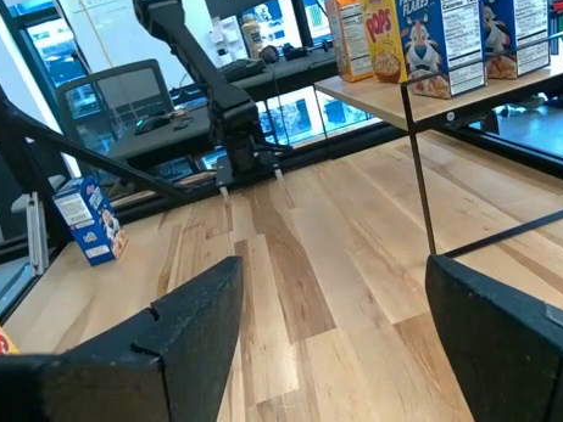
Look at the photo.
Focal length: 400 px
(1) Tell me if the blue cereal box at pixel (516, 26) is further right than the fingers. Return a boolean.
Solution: true
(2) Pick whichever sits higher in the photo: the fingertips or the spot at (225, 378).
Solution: the fingertips
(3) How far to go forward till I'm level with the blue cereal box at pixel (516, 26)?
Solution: ~28.7 cm
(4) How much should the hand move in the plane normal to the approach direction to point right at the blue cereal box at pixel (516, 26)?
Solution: right 17.8 cm and up 8.1 cm
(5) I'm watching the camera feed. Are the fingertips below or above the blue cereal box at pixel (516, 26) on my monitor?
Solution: below
